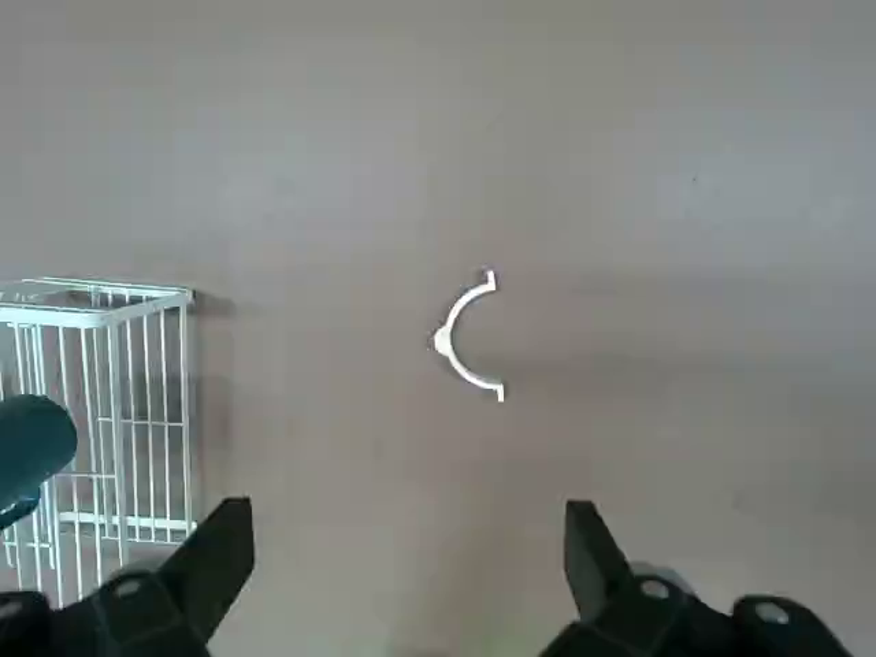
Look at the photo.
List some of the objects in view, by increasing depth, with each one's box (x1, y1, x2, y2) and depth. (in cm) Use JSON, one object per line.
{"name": "white curved plastic handle", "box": [433, 270, 504, 402], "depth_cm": 61.5}
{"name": "white wire basket", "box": [0, 278, 194, 606], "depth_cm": 62.3}

